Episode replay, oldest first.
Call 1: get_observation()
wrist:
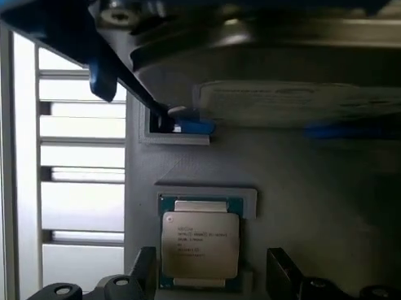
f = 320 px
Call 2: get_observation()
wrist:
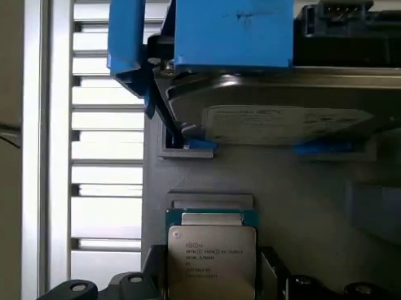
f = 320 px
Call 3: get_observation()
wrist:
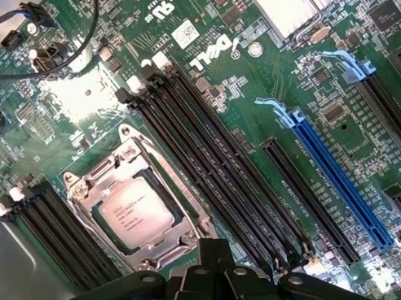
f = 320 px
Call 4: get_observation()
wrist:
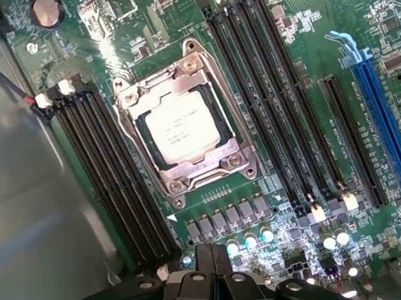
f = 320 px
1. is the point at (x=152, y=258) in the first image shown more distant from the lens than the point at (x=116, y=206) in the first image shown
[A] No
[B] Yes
A
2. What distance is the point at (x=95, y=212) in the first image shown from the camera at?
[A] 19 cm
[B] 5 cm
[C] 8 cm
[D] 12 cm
A
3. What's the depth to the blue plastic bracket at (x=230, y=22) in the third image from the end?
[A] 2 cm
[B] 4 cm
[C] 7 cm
C
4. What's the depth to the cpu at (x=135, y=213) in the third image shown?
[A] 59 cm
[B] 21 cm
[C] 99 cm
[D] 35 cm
B
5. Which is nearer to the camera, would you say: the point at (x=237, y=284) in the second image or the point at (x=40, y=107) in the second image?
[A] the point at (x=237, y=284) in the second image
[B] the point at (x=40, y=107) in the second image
A
